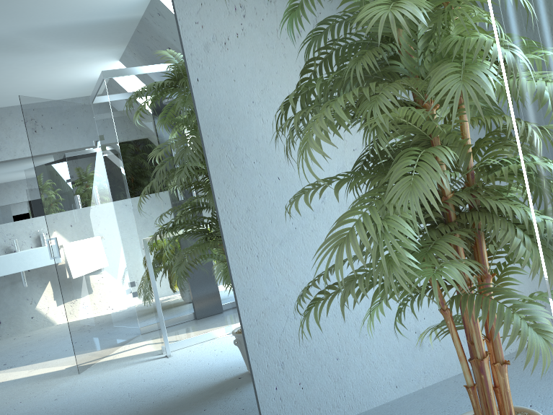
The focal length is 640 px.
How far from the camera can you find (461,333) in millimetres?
3025

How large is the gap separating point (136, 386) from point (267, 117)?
1.19 meters

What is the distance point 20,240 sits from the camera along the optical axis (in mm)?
2382

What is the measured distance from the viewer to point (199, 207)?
262 cm

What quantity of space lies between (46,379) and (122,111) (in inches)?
40.6

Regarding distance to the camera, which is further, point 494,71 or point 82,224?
point 82,224

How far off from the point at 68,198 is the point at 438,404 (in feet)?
5.66

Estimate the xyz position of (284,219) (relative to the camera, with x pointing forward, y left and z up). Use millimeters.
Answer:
(2729, -35, -52)

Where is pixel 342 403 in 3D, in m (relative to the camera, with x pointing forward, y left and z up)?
(2.80, -0.29, -0.85)

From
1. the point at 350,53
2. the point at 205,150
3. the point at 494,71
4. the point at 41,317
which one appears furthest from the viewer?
the point at 205,150

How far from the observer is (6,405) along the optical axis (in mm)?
2351

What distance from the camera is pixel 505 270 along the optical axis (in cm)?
182

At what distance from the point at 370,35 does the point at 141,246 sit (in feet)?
4.11

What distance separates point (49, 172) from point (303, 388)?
135 cm

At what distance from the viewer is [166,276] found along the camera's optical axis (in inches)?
101

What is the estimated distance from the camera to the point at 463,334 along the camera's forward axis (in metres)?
3.03

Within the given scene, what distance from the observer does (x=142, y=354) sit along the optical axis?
2.52 m

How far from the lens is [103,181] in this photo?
98.0 inches

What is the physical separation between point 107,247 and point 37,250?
0.80 feet

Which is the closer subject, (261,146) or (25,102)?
(25,102)

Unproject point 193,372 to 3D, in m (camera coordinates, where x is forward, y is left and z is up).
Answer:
(2.59, 0.33, -0.65)

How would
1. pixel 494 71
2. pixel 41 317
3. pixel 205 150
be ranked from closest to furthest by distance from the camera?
pixel 494 71 → pixel 41 317 → pixel 205 150
